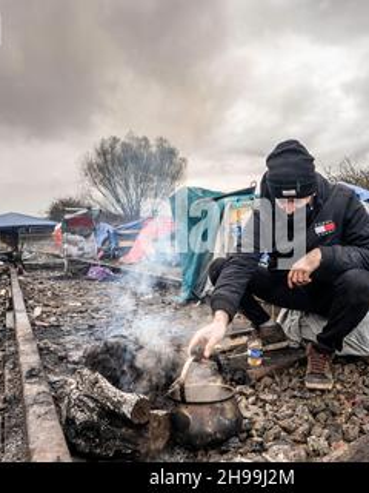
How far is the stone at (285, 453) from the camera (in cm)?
161.8
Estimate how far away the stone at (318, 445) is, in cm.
162.5
